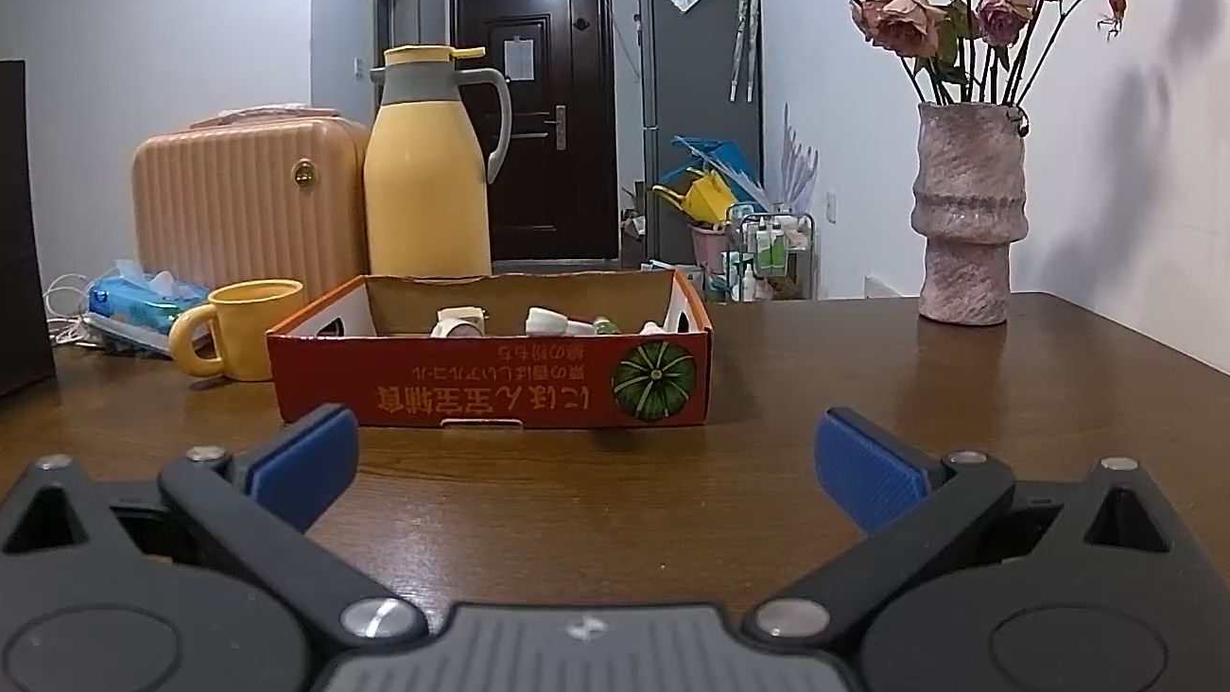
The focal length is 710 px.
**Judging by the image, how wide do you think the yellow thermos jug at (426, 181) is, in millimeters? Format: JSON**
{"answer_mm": 148}

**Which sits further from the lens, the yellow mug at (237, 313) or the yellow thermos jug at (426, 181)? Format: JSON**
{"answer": "yellow thermos jug"}

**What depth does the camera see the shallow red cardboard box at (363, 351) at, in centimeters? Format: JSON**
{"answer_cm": 47.9}

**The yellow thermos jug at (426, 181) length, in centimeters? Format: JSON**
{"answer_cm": 25.2}

